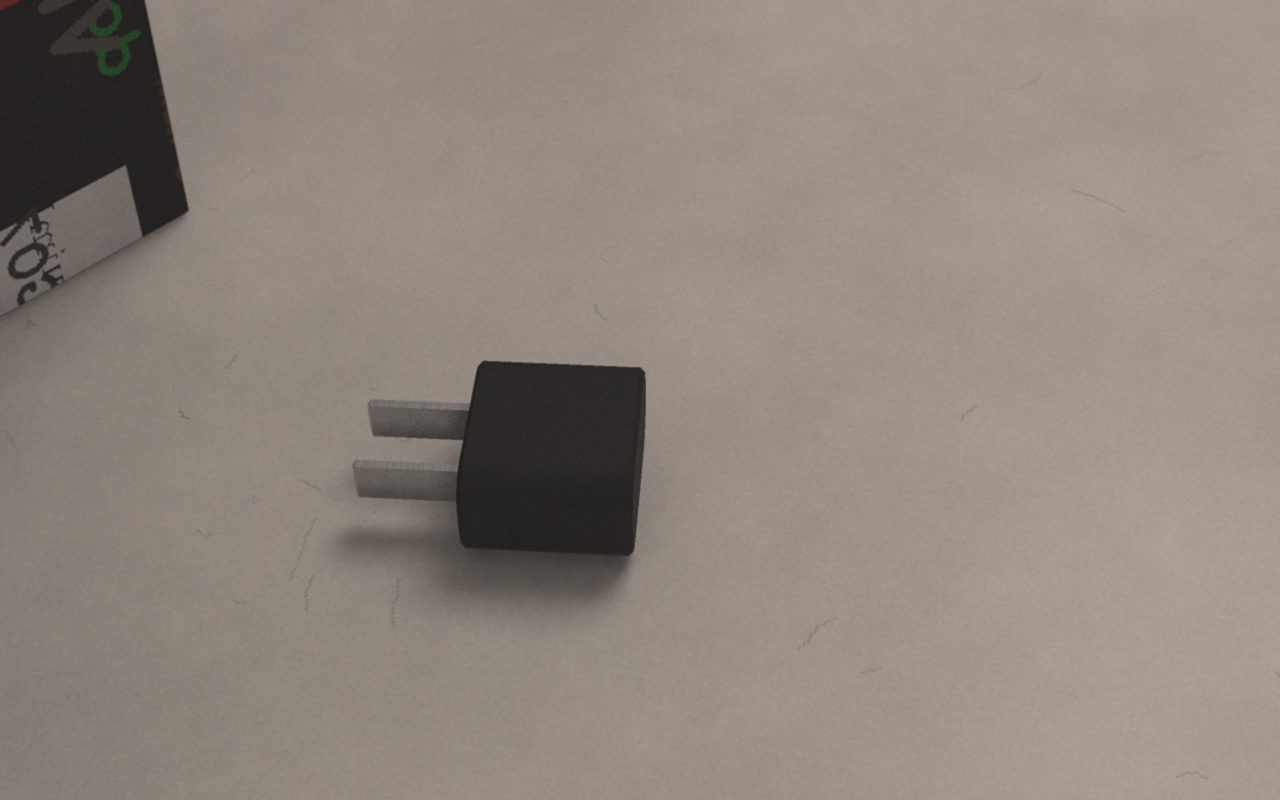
**camera to the plug at pixel (527, 457) distance pls
I need it in inches.**
10.6

**What's the additional depth of the point at (1279, 205) compared with the point at (588, 438) in inches?**
2.6

**Between the point at (471, 616) and the plug at pixel (527, 457), what's the distance in inches?**
0.9

**Say whether the point at (41, 74) is located less than 6 inches from the camera that shot this. Return a boolean.**
False

